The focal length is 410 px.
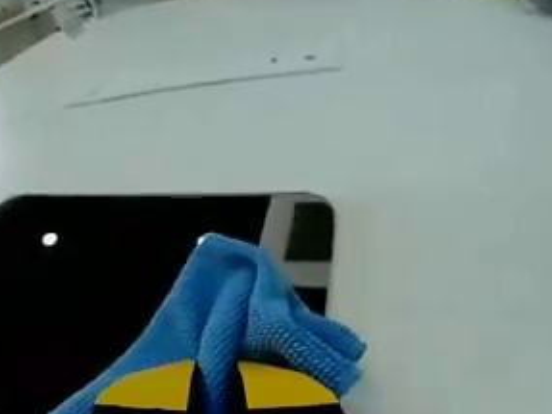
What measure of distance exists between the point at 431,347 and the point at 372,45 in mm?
325

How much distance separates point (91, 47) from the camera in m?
0.62

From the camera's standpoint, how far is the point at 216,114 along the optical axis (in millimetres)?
304

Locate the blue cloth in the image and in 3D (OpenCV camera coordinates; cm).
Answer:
(233, 312), at (-1.2, 3.3, 12.3)

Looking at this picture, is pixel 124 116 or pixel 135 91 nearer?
pixel 124 116

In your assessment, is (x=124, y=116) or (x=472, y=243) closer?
(x=472, y=243)

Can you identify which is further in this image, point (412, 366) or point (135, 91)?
point (135, 91)

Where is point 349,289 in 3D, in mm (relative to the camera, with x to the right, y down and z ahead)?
(30, 33, 162)

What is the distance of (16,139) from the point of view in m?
0.35

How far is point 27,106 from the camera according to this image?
429 mm

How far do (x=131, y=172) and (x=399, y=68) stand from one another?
9.21 inches

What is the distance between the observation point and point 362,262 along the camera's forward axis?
172mm

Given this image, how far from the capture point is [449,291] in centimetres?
15.2

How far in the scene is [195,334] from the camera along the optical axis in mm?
125

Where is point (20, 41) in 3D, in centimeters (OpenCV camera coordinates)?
(-236.8, -157.7, 304.3)

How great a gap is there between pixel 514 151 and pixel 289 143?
0.470 ft

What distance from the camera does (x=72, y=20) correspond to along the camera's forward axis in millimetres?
793

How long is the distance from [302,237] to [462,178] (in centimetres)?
9.7
